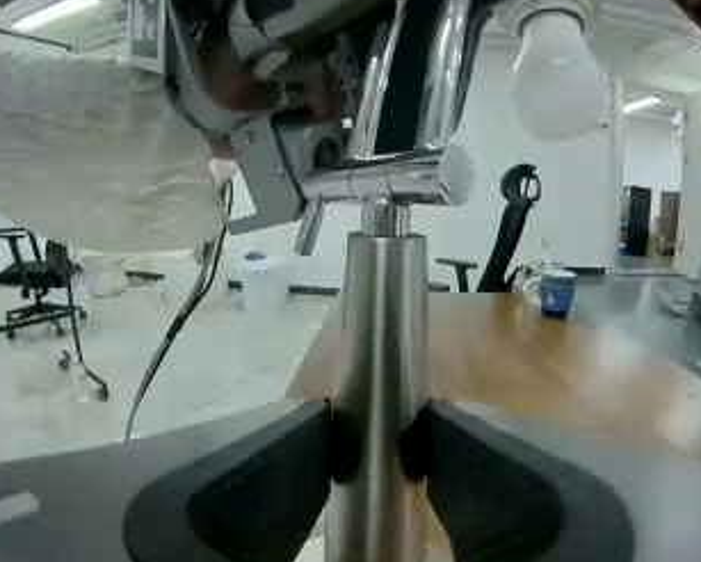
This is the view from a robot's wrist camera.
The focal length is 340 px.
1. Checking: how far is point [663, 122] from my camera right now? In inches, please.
114.0 inches.
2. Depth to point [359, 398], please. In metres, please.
0.102 metres.
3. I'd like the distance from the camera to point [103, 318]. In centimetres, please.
266.0 centimetres.
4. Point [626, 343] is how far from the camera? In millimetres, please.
512 millimetres.
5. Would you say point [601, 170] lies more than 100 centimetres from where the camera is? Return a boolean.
True
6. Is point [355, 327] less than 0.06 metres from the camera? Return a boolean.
False
